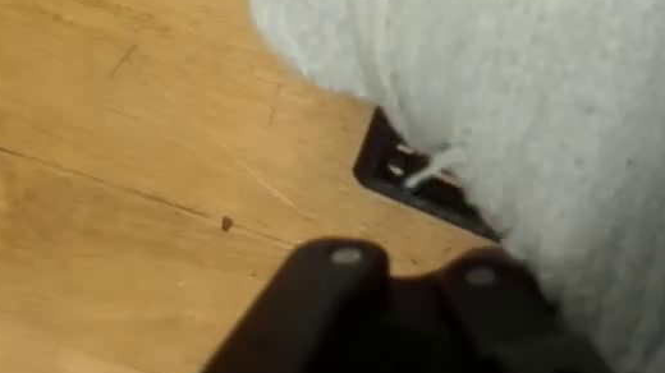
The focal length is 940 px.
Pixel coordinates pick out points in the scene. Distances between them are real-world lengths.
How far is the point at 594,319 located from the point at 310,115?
25.5cm

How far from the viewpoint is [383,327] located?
122 millimetres

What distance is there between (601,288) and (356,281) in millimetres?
31

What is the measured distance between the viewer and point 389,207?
370 mm

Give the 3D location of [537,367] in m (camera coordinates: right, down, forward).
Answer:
(0.021, 0.018, 0.095)

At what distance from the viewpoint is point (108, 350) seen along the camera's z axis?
423 millimetres

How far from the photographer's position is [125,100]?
0.382 meters

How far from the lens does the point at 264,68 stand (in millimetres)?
363

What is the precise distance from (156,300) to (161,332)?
15 mm

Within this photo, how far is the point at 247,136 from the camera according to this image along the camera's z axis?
37.5 centimetres

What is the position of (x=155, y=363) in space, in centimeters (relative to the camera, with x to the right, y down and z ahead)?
(-7.3, 7.4, 41.9)

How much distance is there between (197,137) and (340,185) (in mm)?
60

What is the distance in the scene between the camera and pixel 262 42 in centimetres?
36.1

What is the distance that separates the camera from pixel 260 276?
1.291ft

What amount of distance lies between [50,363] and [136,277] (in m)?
0.059

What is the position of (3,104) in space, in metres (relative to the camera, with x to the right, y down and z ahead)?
(-0.130, -0.034, 0.397)

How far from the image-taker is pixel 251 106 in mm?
370
